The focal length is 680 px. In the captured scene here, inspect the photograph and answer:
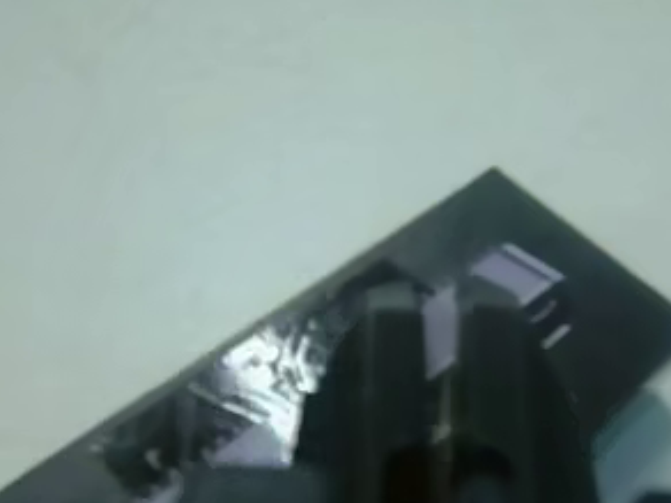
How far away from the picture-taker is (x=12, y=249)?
18.6cm

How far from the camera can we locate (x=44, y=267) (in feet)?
0.591

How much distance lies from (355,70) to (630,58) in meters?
0.087

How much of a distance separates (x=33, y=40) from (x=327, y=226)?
0.128 metres

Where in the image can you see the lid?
(598, 302)

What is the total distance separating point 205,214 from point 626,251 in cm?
10.9

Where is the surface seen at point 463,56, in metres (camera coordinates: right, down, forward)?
(0.041, -0.061, 0.222)

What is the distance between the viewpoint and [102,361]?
160mm

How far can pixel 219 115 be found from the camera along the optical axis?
21.3 centimetres

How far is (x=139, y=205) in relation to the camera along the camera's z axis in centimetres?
19.2

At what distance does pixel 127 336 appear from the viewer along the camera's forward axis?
164 mm

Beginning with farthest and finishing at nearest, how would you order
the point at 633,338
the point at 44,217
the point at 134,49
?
the point at 134,49 → the point at 44,217 → the point at 633,338

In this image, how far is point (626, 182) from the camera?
0.179 meters

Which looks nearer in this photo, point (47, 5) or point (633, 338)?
point (633, 338)

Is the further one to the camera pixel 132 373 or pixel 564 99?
pixel 564 99

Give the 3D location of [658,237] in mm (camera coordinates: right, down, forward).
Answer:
(82, -4, 165)

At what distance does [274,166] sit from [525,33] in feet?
0.317

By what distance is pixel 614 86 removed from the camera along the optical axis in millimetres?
206
